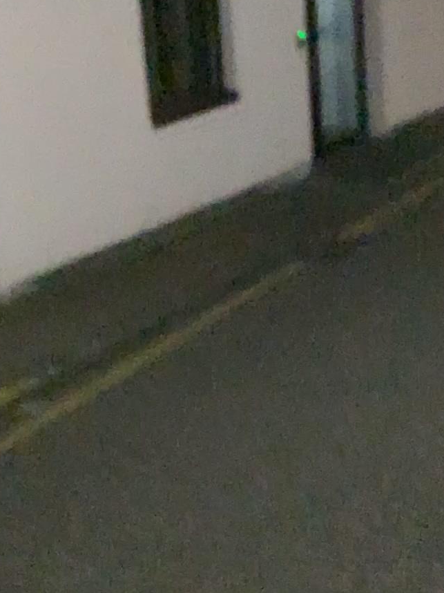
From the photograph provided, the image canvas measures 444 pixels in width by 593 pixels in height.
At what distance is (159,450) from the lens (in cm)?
382

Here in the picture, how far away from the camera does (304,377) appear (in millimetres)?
4351

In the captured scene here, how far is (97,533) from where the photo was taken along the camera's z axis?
3.27 metres

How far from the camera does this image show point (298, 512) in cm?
328

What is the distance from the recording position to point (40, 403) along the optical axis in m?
4.31

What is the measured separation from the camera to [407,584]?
2.84m
